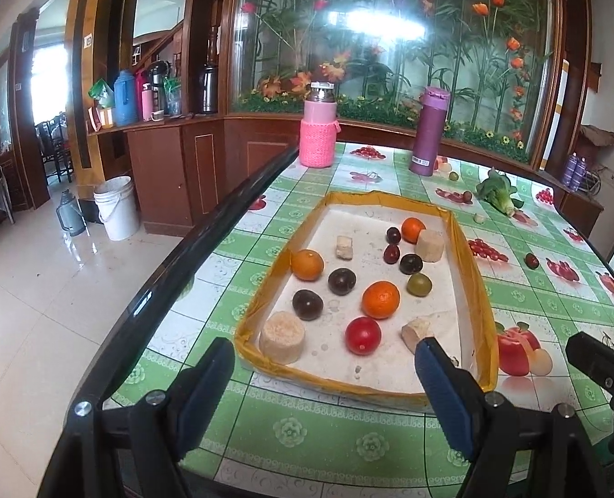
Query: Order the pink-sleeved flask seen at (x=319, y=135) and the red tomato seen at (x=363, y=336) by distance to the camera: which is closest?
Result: The red tomato
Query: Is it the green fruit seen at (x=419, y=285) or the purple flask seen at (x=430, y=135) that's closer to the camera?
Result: The green fruit
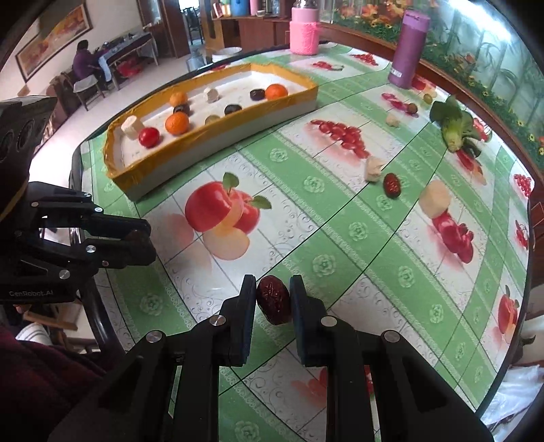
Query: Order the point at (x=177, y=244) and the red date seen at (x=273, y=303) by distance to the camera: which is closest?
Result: The red date seen at (x=273, y=303)
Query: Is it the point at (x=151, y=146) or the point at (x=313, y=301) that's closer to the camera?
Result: The point at (x=313, y=301)
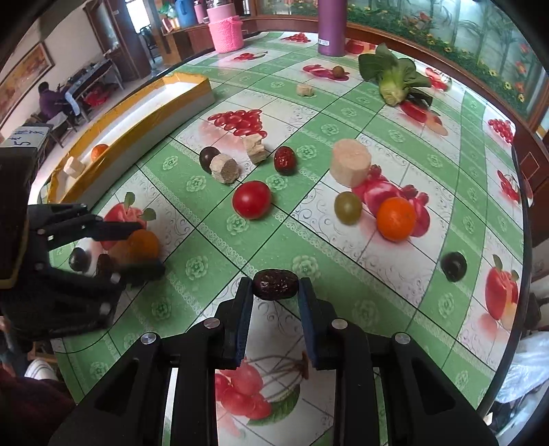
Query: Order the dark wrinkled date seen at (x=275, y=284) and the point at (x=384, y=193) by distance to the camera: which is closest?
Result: The dark wrinkled date seen at (x=275, y=284)
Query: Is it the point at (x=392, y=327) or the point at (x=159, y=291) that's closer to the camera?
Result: The point at (x=392, y=327)
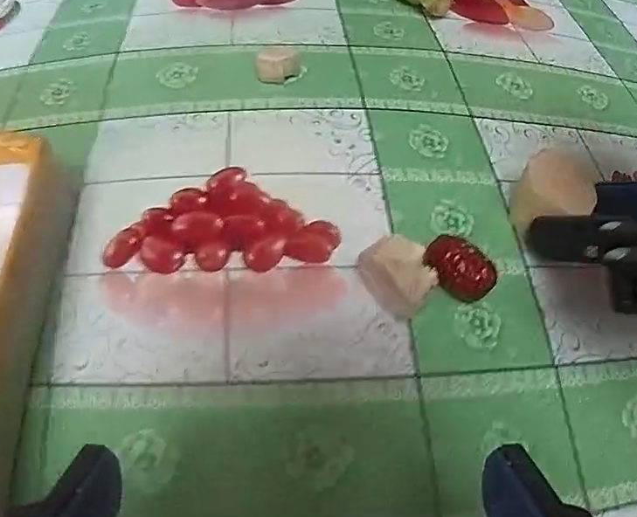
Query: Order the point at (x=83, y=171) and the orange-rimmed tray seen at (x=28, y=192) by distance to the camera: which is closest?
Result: The orange-rimmed tray seen at (x=28, y=192)
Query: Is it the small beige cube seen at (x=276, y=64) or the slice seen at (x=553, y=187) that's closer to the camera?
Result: The slice
